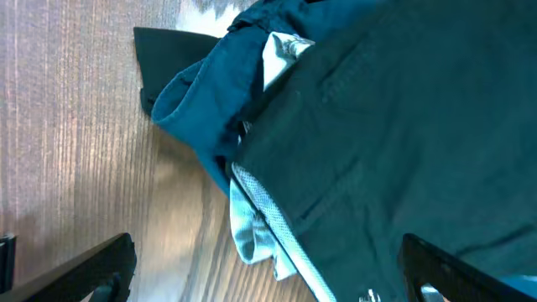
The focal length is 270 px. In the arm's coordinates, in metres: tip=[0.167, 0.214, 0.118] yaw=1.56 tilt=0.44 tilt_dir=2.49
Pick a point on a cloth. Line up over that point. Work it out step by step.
Cloth: pixel (256, 242)
Where the gripper would land: (230, 185)
Offset right in the picture ≈ 0.016 m
Offset up in the picture ≈ -0.039 m
Picture right, in the arm's axes = (cos(yaw), sin(yaw)) = (cos(1.56), sin(1.56)) = (0.011, 1.000)
Picture up, in the arm's axes = (-sin(yaw), cos(yaw)) = (-1.000, 0.011)
Move = offset right × picture right + offset up × picture up = 0.016 × (0.011, 1.000) + (-0.039) × (-1.000, 0.011) = (0.039, 0.016) m
New position = tip + move = (0.167, 0.214) + (0.039, 0.016) = (0.206, 0.230) m
Length of the move = √(0.039² + 0.016²) = 0.042 m
Lined up before the move (within 0.02 m)? 0.042 ≥ 0.02, so no
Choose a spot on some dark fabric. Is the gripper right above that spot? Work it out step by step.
Dark fabric: pixel (388, 150)
Where the gripper would land: (230, 185)
Offset right in the picture ≈ 0.104 m
Offset up in the picture ≈ 0.025 m
Picture right, in the arm's axes = (cos(yaw), sin(yaw)) = (cos(1.56), sin(1.56)) = (0.011, 1.000)
Picture up, in the arm's axes = (-sin(yaw), cos(yaw)) = (-1.000, 0.011)
Move = offset right × picture right + offset up × picture up = 0.104 × (0.011, 1.000) + 0.025 × (-1.000, 0.011) = (-0.024, 0.104) m
New position = tip + move = (0.167, 0.214) + (-0.024, 0.104) = (0.143, 0.318) m
Length of the move = √((-0.024)² + 0.104²) = 0.107 m
Lined up (within 0.02 m)? 0.107 ≥ 0.02, so no
